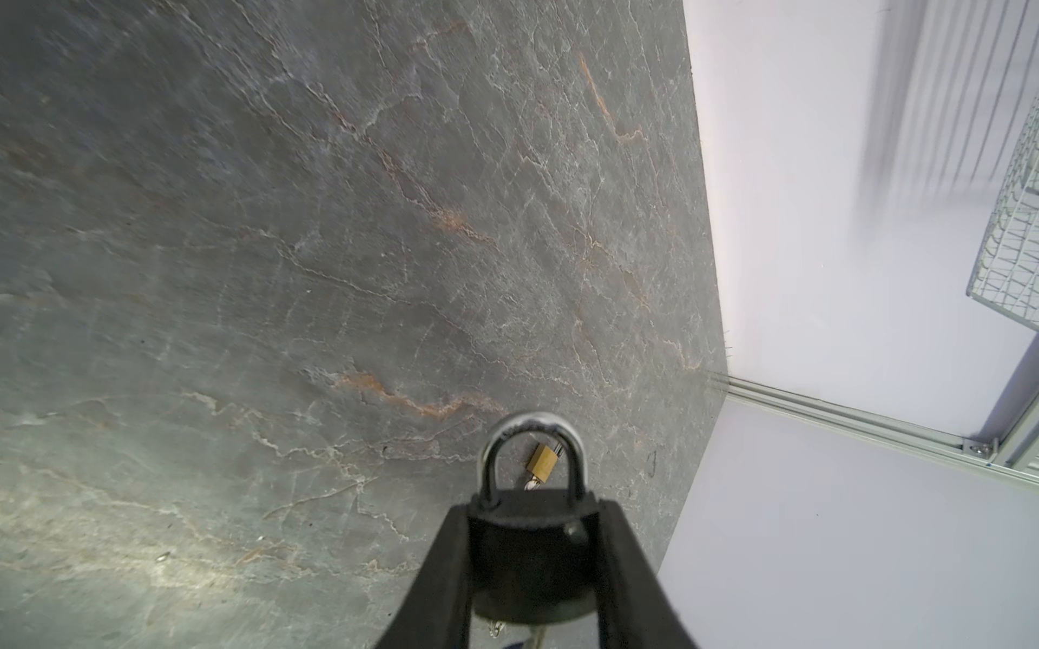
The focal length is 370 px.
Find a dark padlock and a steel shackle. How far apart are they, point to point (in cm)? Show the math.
Dark padlock: pixel (532, 530), depth ≈ 8.1 cm
Steel shackle: pixel (525, 422), depth ≈ 8.9 cm
Gap in the image plane ≈ 2.0 cm
Depth gap = 8.9 - 8.1 = 0.8 cm
Straight-line distance = √(gap in the image plane² + depth gap²) = √(2.0² + 0.8²) = 2.2 cm
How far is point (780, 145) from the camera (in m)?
0.45
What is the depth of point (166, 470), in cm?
14.5
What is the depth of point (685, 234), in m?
0.48
